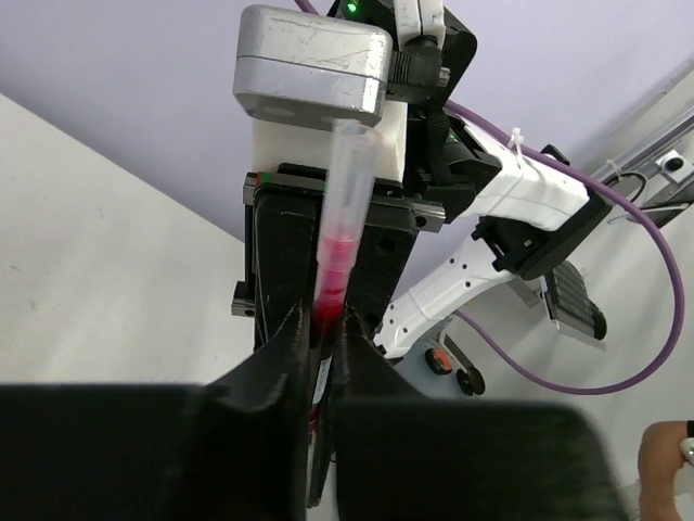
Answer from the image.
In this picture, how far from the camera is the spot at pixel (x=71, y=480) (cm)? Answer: 3
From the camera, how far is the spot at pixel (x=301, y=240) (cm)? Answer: 15
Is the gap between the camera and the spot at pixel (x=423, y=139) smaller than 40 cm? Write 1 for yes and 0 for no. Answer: 1
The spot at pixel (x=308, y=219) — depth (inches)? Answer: 6
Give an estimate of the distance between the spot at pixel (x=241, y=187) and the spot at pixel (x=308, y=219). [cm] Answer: 64
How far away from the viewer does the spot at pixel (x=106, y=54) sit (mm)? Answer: 607
